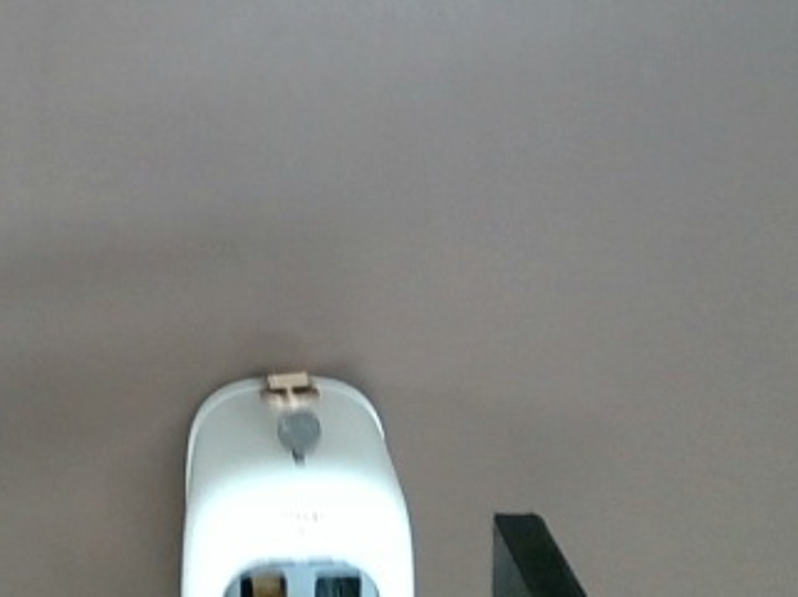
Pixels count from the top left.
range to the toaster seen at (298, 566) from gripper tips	42.2 centimetres
